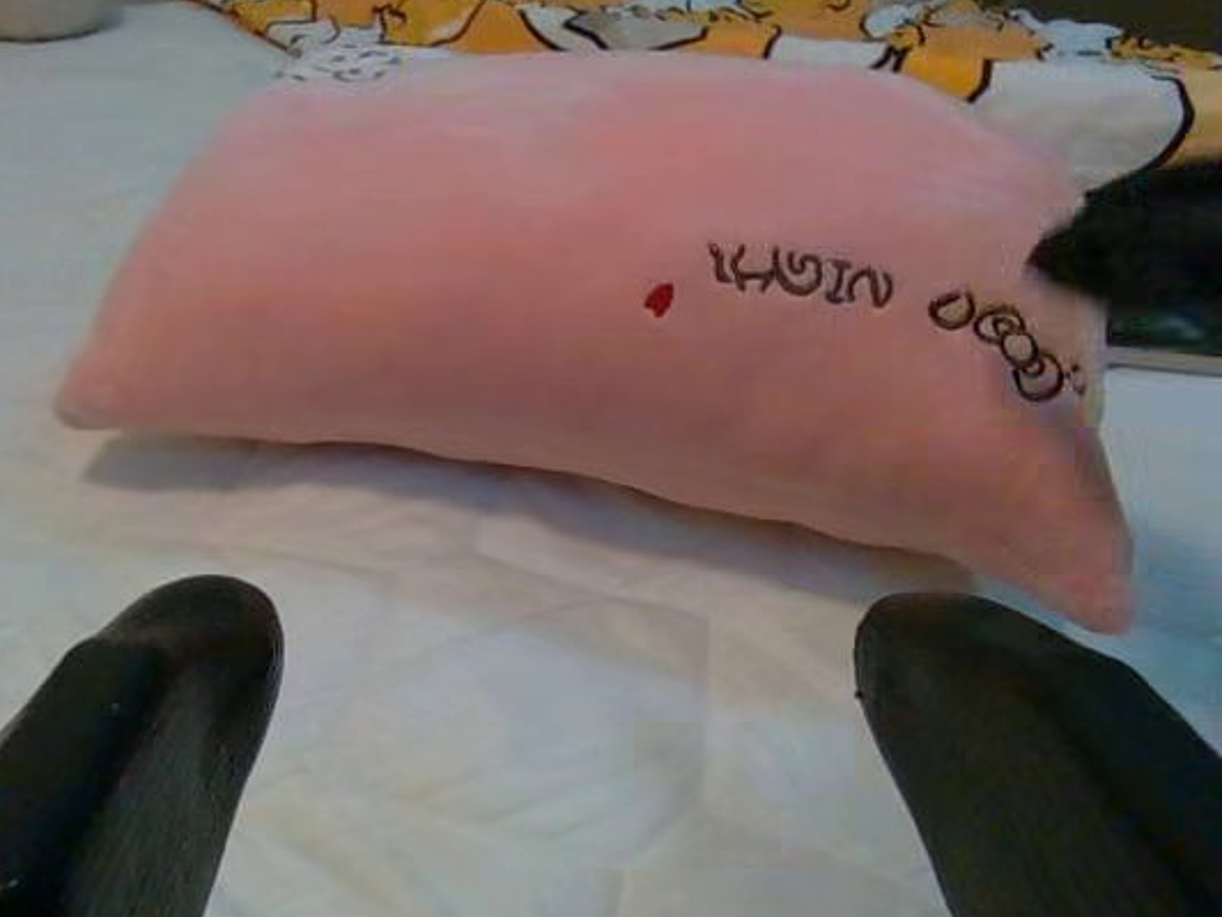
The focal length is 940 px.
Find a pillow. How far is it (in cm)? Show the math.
Pixel: (602, 309)
Edges: (175, 190), (1098, 374)
Size in pixels = √((1098 − 175)² + (374 − 190)²) = 941 px
True size ≈ 32.1 cm
Depth = focal length × true size / size in pixels = 940 × 32.1 / 941 = 32.1 cm
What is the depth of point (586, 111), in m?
0.320
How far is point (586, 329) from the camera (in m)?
0.296
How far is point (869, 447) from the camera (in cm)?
29.4
